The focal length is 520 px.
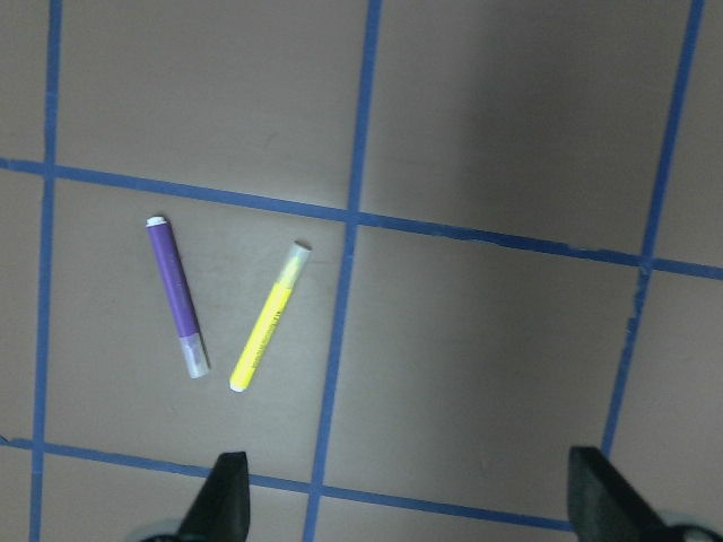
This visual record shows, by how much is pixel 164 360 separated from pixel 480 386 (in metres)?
0.267

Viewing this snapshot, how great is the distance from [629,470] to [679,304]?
0.151m

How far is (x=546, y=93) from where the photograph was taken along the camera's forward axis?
404 mm

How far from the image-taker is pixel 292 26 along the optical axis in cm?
39.6

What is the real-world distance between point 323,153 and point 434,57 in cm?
11.1

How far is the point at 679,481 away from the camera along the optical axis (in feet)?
1.504

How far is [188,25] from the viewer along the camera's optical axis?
396 mm

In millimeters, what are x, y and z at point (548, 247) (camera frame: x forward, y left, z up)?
(424, -149, 20)

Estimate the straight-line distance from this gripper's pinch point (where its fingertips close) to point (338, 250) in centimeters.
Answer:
27.7

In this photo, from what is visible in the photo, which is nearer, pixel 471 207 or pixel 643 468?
pixel 471 207

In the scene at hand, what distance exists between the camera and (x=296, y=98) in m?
0.405

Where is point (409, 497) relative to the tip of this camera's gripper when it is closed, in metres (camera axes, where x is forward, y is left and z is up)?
(0.301, -0.027, -0.140)

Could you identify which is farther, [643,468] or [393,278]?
[643,468]

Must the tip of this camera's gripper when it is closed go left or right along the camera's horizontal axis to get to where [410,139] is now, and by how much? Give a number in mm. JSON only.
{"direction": "right", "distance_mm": 24}

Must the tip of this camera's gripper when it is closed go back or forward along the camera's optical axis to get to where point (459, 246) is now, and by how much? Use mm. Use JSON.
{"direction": "forward", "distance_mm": 264}

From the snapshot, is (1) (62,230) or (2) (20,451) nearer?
(1) (62,230)

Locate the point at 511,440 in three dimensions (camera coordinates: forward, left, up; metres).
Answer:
(0.452, -0.126, -0.145)

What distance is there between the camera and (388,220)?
1.379 feet

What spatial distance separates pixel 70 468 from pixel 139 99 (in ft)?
1.050

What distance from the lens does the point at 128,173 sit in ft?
1.359

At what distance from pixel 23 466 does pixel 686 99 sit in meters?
0.630

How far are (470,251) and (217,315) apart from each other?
21.4 cm

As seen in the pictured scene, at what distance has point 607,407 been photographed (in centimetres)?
44.7

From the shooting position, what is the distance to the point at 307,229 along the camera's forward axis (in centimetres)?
42.1

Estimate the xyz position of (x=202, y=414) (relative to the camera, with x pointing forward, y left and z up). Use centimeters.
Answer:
(44.7, 13.8, -12.1)
